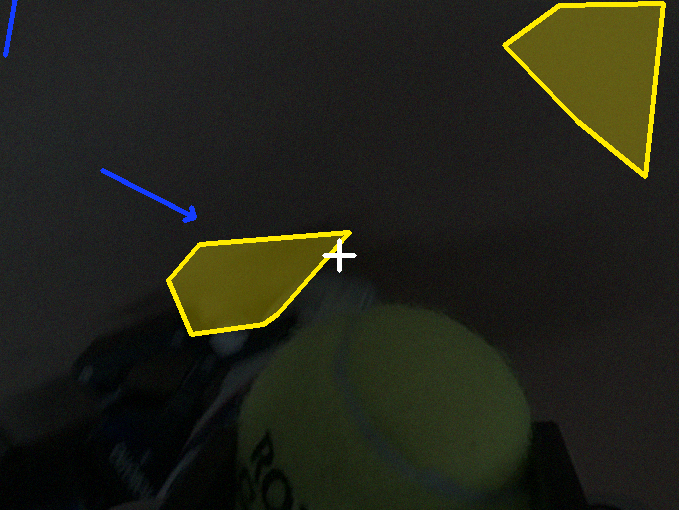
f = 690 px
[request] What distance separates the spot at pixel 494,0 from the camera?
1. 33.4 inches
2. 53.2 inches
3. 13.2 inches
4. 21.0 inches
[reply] 3. 13.2 inches
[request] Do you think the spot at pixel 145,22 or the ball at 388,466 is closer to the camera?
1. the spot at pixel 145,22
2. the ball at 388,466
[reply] 2. the ball at 388,466
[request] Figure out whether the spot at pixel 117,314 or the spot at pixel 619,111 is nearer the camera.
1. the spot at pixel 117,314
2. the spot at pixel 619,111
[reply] 2. the spot at pixel 619,111
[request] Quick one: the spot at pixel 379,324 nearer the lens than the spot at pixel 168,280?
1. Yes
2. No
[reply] 1. Yes
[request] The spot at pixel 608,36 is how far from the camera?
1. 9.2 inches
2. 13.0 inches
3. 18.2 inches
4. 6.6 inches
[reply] 2. 13.0 inches
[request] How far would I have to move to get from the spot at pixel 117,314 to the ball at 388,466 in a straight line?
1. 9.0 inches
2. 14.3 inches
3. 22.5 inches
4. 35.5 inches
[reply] 2. 14.3 inches
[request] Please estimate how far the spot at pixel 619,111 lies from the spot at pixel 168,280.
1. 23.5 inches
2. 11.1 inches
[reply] 2. 11.1 inches
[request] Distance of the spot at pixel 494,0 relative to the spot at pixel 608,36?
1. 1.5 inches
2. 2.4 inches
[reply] 2. 2.4 inches
